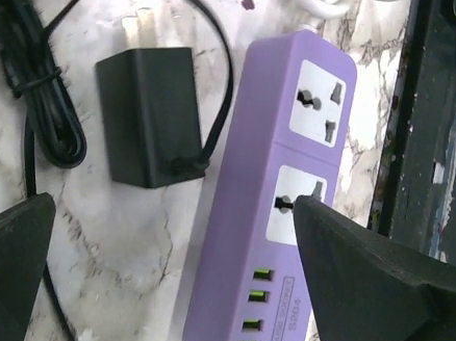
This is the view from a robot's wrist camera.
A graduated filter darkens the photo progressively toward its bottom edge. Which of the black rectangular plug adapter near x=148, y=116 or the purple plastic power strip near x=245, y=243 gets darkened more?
the purple plastic power strip
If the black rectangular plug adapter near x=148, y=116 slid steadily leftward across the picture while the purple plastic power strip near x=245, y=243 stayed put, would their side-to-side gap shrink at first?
no
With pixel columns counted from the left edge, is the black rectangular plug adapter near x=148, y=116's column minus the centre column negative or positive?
negative
